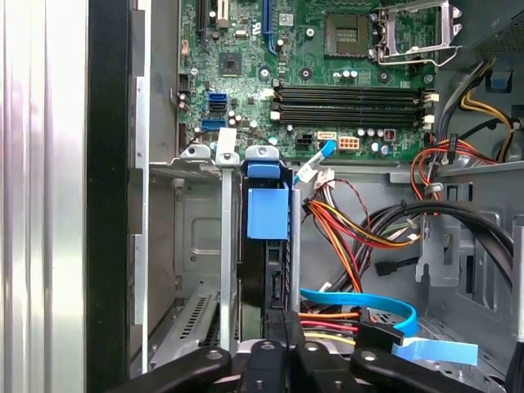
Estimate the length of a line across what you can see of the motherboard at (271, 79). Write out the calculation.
Actual size ≈ 24.3 cm
Edges: (179, 78), (433, 81)
Apparent size = sqrt((433 - 179)^2 + (81 - 78)^2) = 254 px
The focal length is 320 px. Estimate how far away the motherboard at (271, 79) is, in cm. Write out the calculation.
Distance from the camera = focal length * actual size / apparent size = 320 * 24.3 / 254 = 30.6 cm
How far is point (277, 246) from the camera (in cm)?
17.4
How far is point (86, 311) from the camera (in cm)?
15.1
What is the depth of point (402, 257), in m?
0.33
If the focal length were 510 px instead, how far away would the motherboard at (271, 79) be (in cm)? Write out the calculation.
Distance from the camera = focal length * actual size / apparent size = 510 * 24.3 / 254 = 48.8 cm
